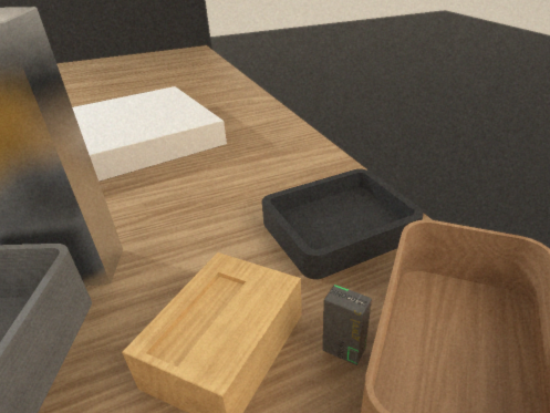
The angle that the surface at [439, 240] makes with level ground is 90 degrees.
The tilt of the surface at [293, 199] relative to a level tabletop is 89 degrees.
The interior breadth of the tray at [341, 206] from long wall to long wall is 9 cm.
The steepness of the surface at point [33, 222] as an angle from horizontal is 90 degrees.
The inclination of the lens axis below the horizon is 34 degrees.
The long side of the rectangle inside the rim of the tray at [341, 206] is 11 cm.
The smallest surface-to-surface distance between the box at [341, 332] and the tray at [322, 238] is 6 cm.
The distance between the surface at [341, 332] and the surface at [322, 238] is 13 cm.
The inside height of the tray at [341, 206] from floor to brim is 2 cm.
